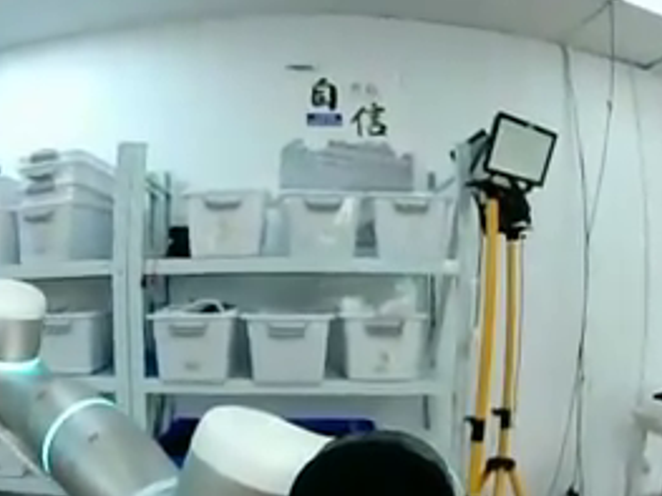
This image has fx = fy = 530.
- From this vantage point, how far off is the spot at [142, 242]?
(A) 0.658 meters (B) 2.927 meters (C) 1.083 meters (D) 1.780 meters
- (D)
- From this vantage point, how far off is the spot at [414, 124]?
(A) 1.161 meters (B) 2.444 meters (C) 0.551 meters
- (B)
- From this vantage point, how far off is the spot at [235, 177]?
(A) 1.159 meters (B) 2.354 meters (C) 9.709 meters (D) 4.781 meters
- (B)
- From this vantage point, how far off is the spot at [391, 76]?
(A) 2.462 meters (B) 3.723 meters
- (A)
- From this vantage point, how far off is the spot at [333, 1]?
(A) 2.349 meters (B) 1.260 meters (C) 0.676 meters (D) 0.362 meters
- (A)
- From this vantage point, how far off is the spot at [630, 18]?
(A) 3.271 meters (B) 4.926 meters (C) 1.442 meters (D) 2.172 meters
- (D)
